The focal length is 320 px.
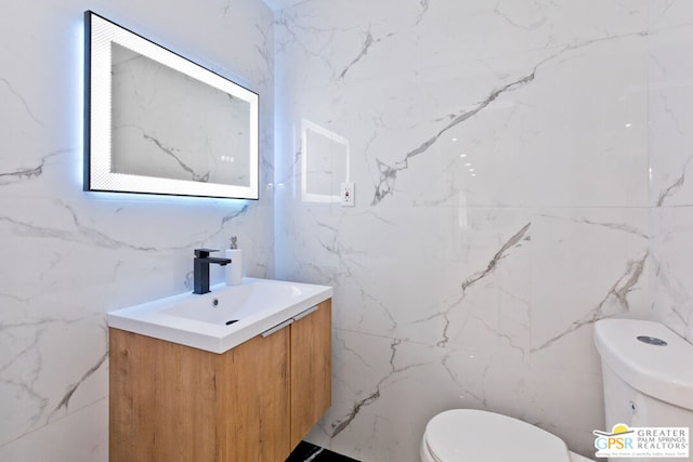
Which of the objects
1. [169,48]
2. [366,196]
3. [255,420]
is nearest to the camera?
[255,420]

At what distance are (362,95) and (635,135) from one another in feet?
3.49

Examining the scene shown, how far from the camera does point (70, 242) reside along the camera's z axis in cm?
91

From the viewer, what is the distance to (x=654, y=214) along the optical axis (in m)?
1.08

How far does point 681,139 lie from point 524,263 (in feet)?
1.92

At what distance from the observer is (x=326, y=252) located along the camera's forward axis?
1.63 meters

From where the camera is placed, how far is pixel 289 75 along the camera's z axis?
170 centimetres

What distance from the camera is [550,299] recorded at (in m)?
1.23

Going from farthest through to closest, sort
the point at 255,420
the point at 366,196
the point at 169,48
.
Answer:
1. the point at 366,196
2. the point at 169,48
3. the point at 255,420

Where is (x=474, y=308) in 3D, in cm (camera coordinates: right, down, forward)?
(53, 33, 133)

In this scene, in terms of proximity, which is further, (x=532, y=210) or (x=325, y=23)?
(x=325, y=23)

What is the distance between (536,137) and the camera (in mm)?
1234

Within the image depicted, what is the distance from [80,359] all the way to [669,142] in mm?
1896

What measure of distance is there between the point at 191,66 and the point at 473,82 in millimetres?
1125

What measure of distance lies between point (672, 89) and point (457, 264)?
34.6 inches

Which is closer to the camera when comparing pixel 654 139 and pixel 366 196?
pixel 654 139

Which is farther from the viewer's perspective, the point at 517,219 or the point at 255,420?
the point at 517,219

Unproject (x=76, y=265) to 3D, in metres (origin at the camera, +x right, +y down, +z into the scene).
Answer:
(-0.78, 0.10, 0.92)

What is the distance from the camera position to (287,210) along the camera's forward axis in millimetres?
1729

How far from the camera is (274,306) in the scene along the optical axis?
3.57 ft

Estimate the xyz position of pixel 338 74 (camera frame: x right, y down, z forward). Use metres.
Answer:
(-0.04, -0.77, 1.57)

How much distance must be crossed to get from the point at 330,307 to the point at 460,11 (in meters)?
1.37

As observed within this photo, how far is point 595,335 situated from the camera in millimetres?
1066
